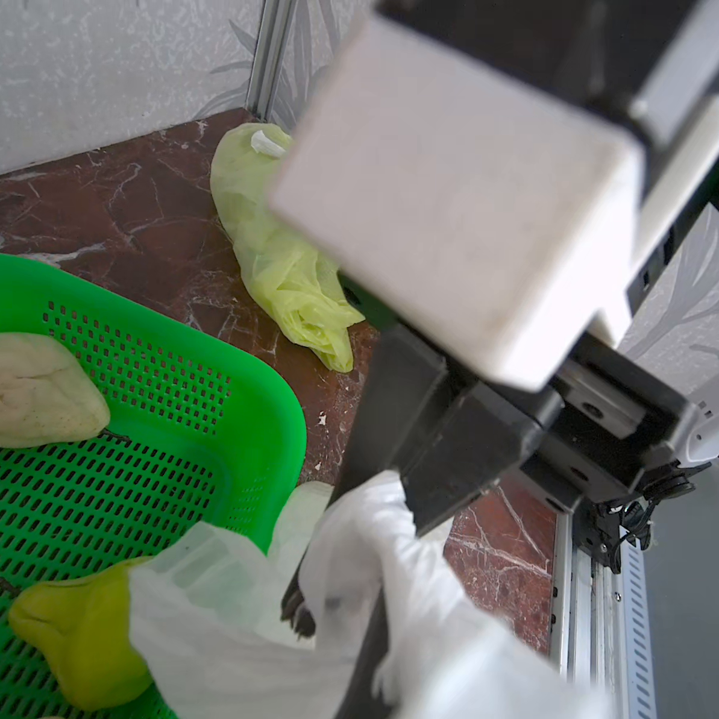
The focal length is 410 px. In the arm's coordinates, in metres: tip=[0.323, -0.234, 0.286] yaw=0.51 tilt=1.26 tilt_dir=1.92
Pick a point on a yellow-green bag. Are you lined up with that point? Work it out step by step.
Yellow-green bag: pixel (282, 263)
Where the gripper would land if it went straight down: (233, 701)
Gap right in the picture ≈ -0.059 m, ignoring height (the point only appears right of the landing spot because of the viewpoint)
Gap up in the picture ≈ 0.322 m
Picture right, in the arm's axes = (cos(yaw), sin(yaw)) = (cos(0.51), sin(0.51)) = (0.873, 0.488)
Picture up, in the arm's axes = (-sin(yaw), cos(yaw)) = (-0.488, 0.873)
Move = gap right × picture right + gap up × picture up = -0.059 × (0.873, 0.488) + 0.322 × (-0.488, 0.873) = (-0.209, 0.252) m
New position = tip + move = (0.323, -0.234) + (-0.209, 0.252) = (0.114, 0.018) m
Length of the move = √((-0.209)² + 0.252²) = 0.327 m
Lined up (within 0.02 m)? 0.327 ≥ 0.02, so no
